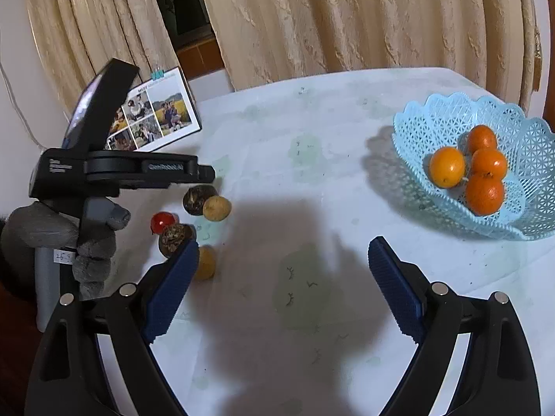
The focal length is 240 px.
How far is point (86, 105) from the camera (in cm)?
11.9
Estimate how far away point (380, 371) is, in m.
0.099
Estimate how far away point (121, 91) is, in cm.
14.6
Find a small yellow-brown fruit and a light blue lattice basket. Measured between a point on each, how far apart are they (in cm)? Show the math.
Small yellow-brown fruit: at (217, 208), depth ≈ 23.1 cm
Light blue lattice basket: at (443, 121), depth ≈ 23.2 cm
Difference across the image ≈ 27.3 cm
Depth difference = 23.2 − 23.1 = 0.1 cm
Total distance = √(difference across the image² + depth difference²) = √(27.3² + 0.1²) = 27.3 cm
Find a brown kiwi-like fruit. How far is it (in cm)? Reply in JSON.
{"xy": [176, 232], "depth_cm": 20.9}
